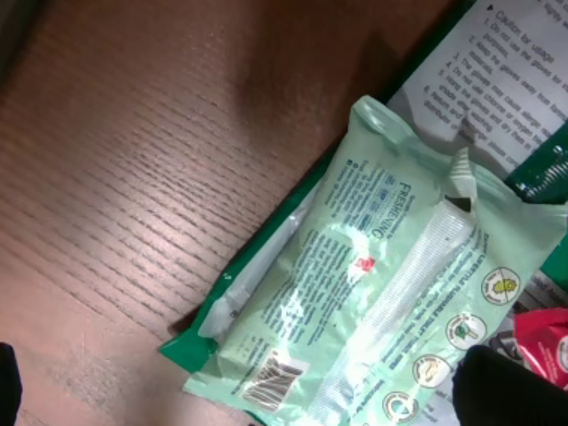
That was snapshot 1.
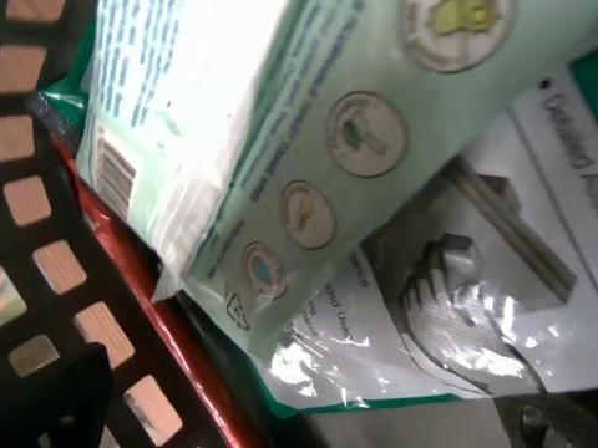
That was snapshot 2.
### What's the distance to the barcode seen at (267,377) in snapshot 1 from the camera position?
Looks like 0.181 m.

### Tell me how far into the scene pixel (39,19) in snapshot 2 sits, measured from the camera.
The depth is 0.109 m.

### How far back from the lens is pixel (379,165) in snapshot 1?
Roughly 0.164 m from the viewpoint.

